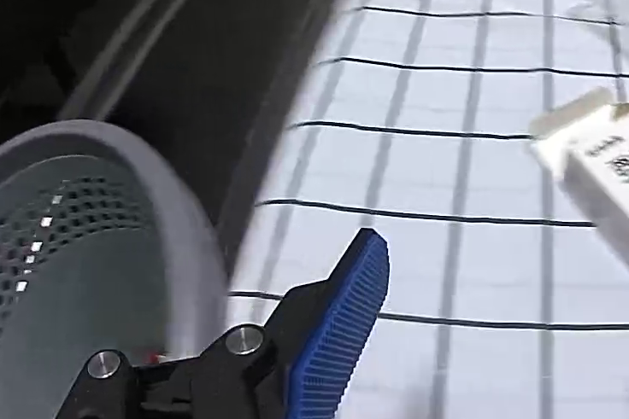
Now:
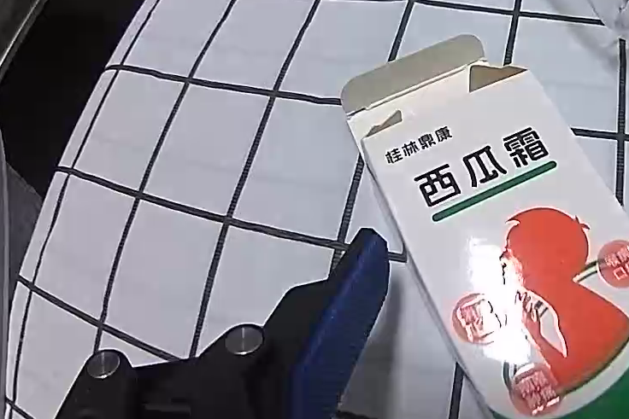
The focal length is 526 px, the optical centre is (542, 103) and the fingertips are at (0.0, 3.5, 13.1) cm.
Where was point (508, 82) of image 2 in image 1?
out of view
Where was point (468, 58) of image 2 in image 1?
[606, 101]
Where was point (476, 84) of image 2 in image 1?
[616, 114]
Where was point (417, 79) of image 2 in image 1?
[578, 115]
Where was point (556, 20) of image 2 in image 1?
out of view
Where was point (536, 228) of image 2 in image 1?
out of view
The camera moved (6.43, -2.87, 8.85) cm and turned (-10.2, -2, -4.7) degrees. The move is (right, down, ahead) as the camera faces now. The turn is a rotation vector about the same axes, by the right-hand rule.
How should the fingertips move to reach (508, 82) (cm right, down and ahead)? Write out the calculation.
In image 1: out of view, so can't triangulate
Depth by eye ≈ 13.6 cm
Right of the camera = (x − centre x) × depth / focal length = (508 − 542) × 13.6 / 526 = -0.9 cm
Down from the camera = (y − centre y) × depth / focal length = (82 − 103) × 13.6 / 526 = -0.5 cm
Offset = (right, down, depth) − fingertips = (-0.9, -0.5, 13.6) − (0.0, 3.5, 13.1) = (-0.9, -4.0, 0.5) cm
Would the fingertips close on that exact spot? no
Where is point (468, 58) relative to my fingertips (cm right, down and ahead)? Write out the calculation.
In image 1: (606, 101)
Lens distortion: small
Corrected for the turn = (606, 101) rotated by (10.2, 2, 4.7) degrees = (630, 12)
Disparity in x = 630 − 468 = 162 px
Pixels from centre = 630 − 542 = 88 px
Depth = (focal length × move right − pixels from centre × move ahead) / disparity = (526 × 6.43 − 88 × 8.85) / 162 = (3382.18 − 778.8) / 162 = 2603.38 / 162 = 16.1 cm
Right of the camera = (x − centre x) × depth / focal length = (468 − 542) × 16.1 / 526 = -2.3 cm
Down from the camera = (y − centre y) × depth / focal length = (58 − 103) × 16.1 / 526 = -1.4 cm
Offset = (right, down, depth) − fingertips = (-2.3, -1.4, 16.1) − (0.0, 3.5, 13.1) = (-2.3, -4.9, 3.0) cm
Would the fingertips close on that exact spot? no
